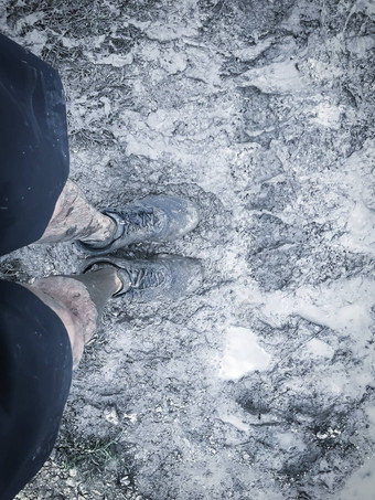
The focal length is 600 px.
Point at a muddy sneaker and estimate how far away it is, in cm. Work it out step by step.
Position in the image: (147, 223)
Edge pixels: (78, 244), (196, 206)
Apparent size = √((196 - 78)² + (244 - 206)²) = 124 px
True size ≈ 28.0 cm
Distance = focal length · true size / apparent size = 600 · 28.0 / 124 = 135.5 cm
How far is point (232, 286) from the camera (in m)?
1.413
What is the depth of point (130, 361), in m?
1.460
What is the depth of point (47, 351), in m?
0.992
